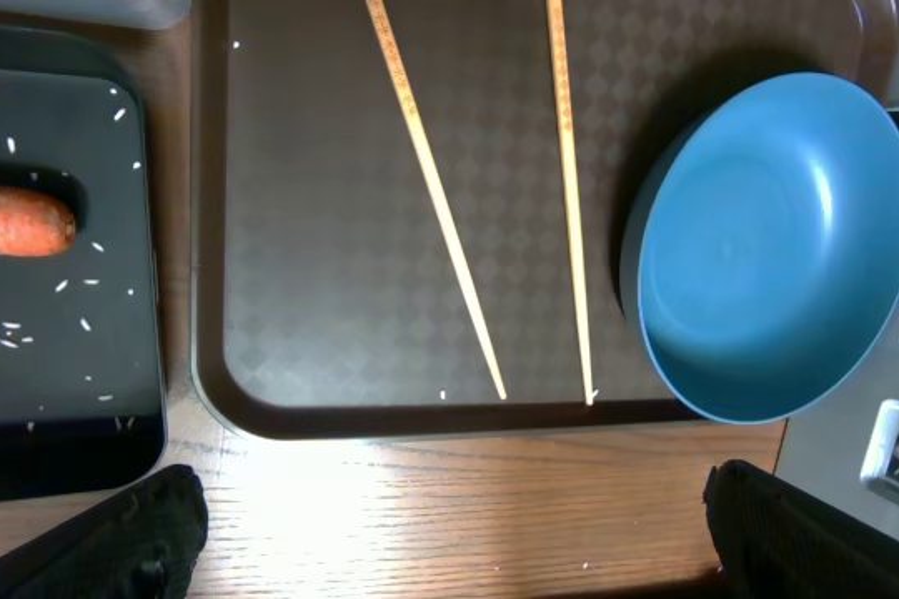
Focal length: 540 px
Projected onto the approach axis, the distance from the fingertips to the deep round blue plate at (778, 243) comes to 26.9 centimeters.
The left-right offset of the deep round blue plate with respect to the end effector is 21.8 centimeters to the right.
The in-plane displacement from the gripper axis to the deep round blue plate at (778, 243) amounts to 21.8 centimeters to the right and 5.2 centimeters down.
